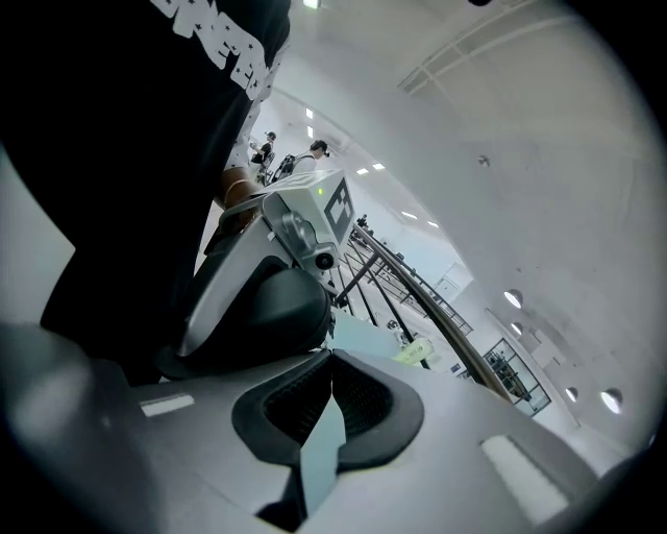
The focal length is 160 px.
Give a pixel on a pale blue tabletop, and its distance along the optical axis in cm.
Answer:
(365, 339), 60.3 cm

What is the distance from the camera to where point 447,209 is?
2819 millimetres

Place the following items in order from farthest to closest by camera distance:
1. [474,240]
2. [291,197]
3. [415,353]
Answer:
[474,240], [415,353], [291,197]

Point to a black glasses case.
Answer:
[265,314]

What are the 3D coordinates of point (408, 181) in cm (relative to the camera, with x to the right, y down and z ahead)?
(145.7, -174.5, 266.5)

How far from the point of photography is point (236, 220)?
0.401 feet

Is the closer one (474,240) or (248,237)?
(248,237)

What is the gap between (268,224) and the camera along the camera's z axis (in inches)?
4.20

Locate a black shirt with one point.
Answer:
(115, 156)

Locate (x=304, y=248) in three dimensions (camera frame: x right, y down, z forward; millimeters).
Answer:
(-25, -20, 136)

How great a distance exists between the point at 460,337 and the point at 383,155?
3050 mm

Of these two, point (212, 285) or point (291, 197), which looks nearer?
point (212, 285)

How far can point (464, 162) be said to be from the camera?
6.853 feet

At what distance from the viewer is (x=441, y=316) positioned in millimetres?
690

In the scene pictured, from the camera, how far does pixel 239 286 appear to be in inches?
3.40

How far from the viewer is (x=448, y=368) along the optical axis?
18.489 ft

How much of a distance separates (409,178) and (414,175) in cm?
11.7

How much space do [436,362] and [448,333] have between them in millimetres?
7992

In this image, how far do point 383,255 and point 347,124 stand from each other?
8.139 feet

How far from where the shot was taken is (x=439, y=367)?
19.434ft
